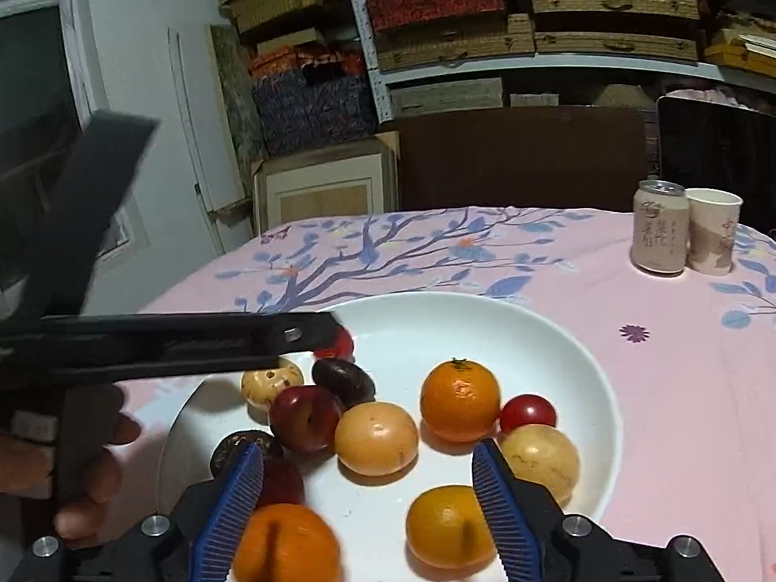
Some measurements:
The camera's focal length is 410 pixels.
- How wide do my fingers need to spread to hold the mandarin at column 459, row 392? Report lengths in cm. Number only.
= 4.3
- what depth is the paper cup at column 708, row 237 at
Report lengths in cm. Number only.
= 30.0
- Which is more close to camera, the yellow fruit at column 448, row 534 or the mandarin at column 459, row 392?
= yellow fruit
